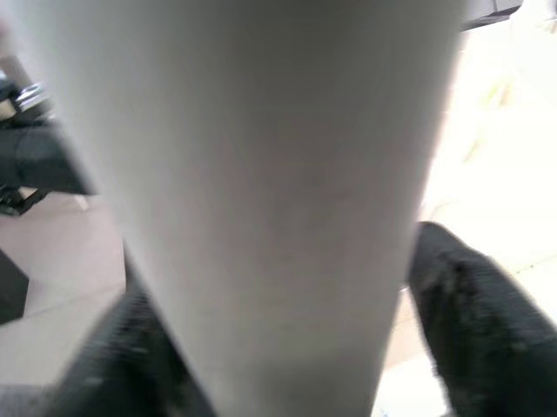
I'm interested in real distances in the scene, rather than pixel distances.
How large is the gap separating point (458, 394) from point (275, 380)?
3.4 centimetres

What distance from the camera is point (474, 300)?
2.45 inches

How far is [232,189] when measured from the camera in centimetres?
4.8

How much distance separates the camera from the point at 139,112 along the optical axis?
4.4cm

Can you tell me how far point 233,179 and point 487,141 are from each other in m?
0.307

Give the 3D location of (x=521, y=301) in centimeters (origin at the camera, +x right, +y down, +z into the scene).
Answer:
(4.2, 1.7, 6.0)

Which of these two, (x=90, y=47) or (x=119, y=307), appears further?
(x=119, y=307)

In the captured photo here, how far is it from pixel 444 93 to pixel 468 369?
48 mm

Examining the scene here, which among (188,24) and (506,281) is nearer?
(188,24)

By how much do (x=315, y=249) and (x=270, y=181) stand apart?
13mm

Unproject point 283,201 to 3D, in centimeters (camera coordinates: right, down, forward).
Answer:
(0.1, -0.1, 4.8)

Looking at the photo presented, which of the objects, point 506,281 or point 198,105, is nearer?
point 198,105

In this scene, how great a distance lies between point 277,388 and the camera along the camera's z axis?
2.41 inches

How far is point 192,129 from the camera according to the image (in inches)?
1.76

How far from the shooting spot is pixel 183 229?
52 mm

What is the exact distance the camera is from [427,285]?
7.2cm

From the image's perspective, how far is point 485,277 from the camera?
0.065 metres

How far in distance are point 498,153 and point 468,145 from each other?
0.075 ft

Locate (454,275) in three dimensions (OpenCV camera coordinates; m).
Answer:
(0.034, 0.014, 0.068)

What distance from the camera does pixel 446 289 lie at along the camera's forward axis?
0.068m

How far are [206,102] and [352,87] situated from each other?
18mm
